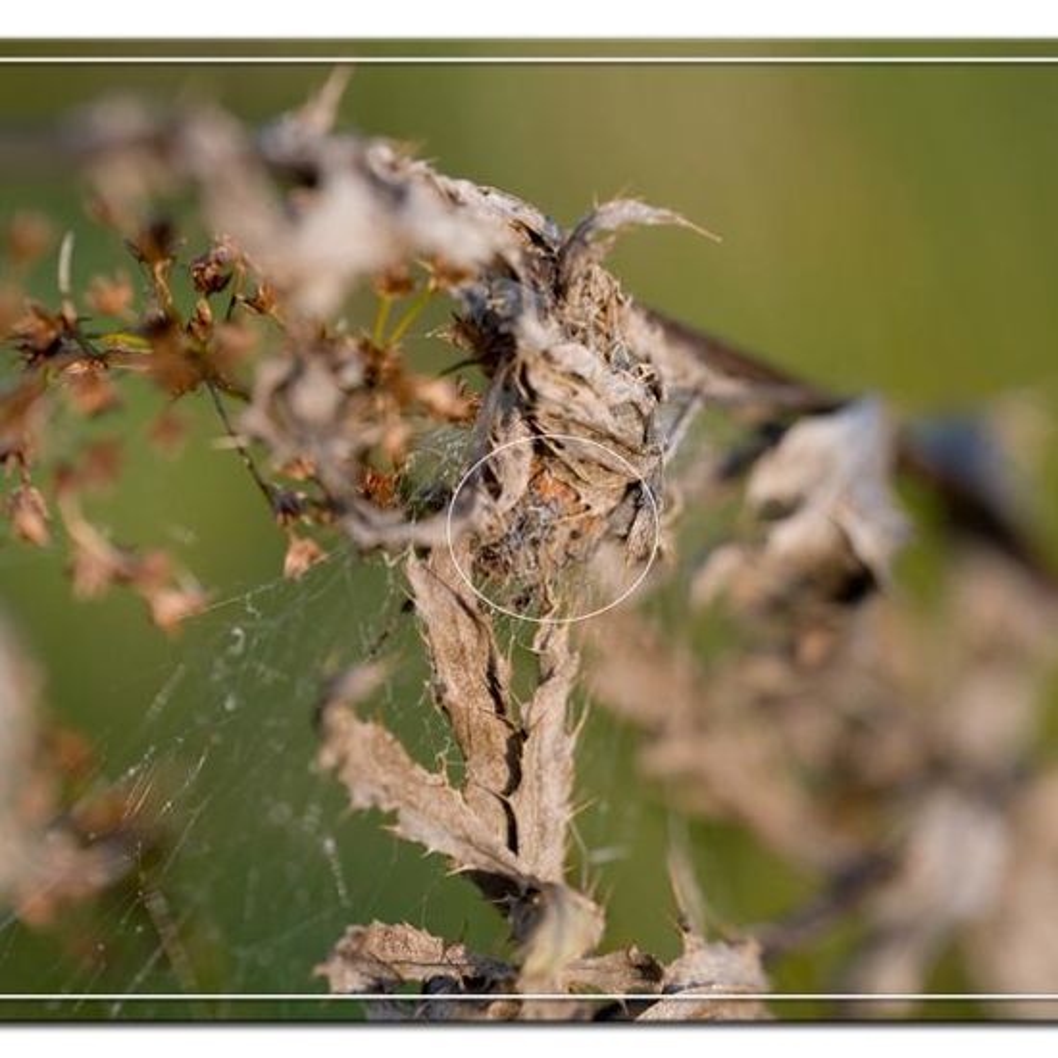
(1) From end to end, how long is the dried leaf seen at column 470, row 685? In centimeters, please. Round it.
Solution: It comes to about 3 centimeters.
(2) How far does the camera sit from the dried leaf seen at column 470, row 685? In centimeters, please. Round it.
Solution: 23 centimeters or so.
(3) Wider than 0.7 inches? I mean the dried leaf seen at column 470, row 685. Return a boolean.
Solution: False
